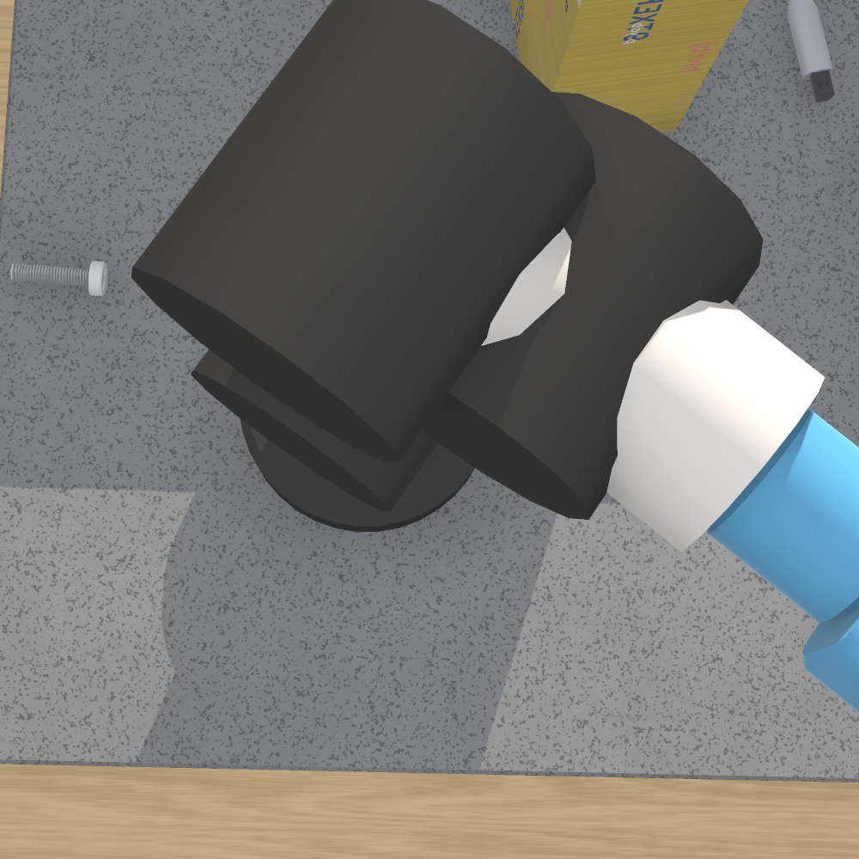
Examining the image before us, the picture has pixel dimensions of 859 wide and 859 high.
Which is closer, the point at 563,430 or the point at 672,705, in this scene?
the point at 563,430

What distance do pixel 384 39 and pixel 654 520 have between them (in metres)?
0.148

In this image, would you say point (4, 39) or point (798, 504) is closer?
point (798, 504)

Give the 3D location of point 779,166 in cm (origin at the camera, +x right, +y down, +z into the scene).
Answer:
(16.1, -12.1, 67.4)

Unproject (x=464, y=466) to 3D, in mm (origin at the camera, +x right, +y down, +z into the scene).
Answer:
(14, 16, 612)

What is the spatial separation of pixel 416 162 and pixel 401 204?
0.010m

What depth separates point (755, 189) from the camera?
0.672 m

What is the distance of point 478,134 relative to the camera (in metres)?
0.341

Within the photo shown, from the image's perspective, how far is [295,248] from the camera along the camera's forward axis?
332mm

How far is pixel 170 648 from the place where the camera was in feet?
2.067

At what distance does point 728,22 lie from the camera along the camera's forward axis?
1.838ft

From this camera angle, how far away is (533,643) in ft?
2.087

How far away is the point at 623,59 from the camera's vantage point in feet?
1.905

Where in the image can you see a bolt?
(64,276)

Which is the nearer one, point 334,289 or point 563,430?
point 334,289

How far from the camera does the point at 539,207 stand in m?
0.356

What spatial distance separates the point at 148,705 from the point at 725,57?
39.2cm

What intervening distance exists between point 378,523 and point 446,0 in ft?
0.820
